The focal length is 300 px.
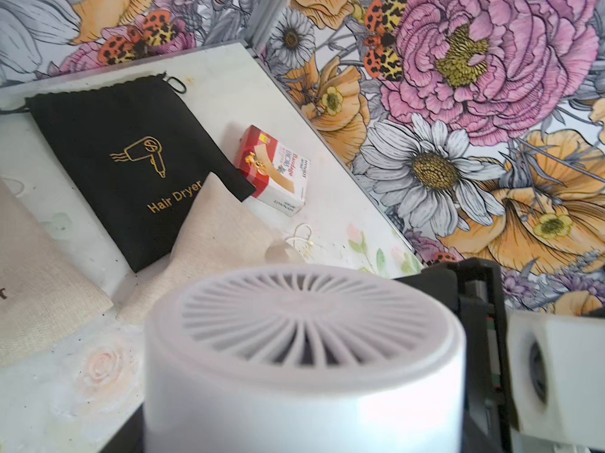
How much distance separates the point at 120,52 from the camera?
1.618 ft

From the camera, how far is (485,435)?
65 millimetres

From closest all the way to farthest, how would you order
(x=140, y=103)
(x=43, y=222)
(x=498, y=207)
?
(x=43, y=222), (x=140, y=103), (x=498, y=207)

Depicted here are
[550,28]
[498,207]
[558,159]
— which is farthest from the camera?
[498,207]

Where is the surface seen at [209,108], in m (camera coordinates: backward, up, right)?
(-0.558, 0.209, -0.176)

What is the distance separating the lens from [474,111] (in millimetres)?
605

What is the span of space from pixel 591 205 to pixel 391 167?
0.392 meters

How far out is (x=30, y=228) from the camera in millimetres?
301

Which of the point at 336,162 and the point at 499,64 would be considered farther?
the point at 336,162

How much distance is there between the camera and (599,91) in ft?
1.634

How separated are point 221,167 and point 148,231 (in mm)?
143

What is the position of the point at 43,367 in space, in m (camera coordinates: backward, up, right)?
(-0.300, -0.129, -0.254)

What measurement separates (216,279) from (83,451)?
1.096ft

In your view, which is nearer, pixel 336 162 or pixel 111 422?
pixel 111 422

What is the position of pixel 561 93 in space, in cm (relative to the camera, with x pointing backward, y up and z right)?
(-52.4, 22.2, 45.8)

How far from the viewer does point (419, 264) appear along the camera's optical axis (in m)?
0.749

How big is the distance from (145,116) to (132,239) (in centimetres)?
19.1

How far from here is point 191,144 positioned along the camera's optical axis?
48.1 cm

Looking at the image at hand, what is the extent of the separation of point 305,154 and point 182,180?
292mm

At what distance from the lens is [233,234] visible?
40.4 cm

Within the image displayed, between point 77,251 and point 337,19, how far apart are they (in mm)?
639

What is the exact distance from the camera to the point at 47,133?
37.5 centimetres

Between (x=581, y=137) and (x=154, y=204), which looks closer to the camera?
(x=154, y=204)
